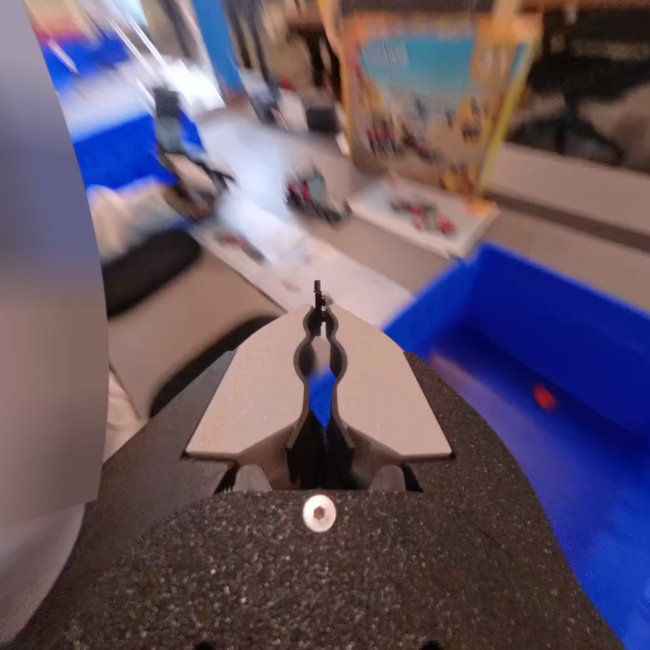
Along the depth axis, pixel (141, 61) lies beyond the blue bin at (527, 351) by 0.886 m.
Measured from the camera, pixel (215, 431) is 0.069 m away.
The range from the camera to pixel (592, 371) is 0.235 m.
Pixel (86, 72) sits 1.205 m from the camera.
The z-distance from the camera to pixel (406, 37) is 0.359 m.
Measured from the camera, pixel (634, 142) is 1.732 m away.
